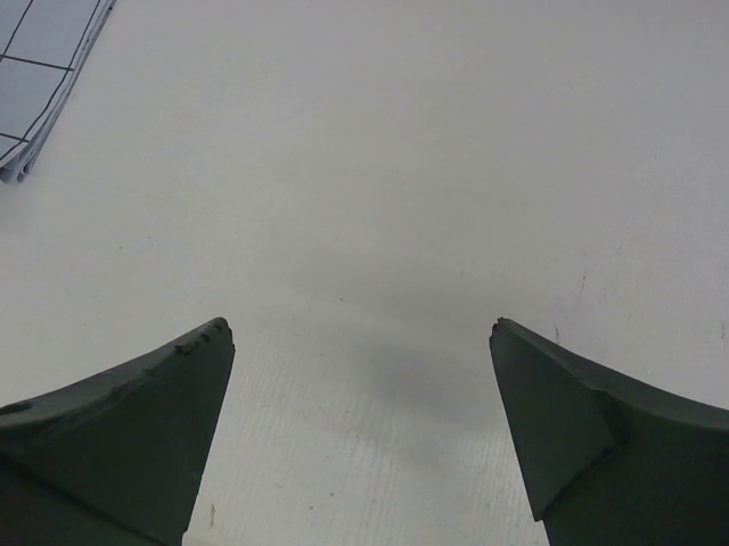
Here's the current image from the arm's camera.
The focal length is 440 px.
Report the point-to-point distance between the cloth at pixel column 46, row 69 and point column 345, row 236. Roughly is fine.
approx. 35 cm

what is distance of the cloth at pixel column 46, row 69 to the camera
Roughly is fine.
approx. 42 cm

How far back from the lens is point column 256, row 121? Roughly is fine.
approx. 37 cm

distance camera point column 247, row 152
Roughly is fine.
approx. 37 cm

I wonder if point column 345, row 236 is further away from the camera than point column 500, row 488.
yes

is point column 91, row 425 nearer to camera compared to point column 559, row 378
yes

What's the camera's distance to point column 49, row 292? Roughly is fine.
approx. 36 cm

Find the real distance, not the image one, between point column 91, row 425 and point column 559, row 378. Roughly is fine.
approx. 9 cm

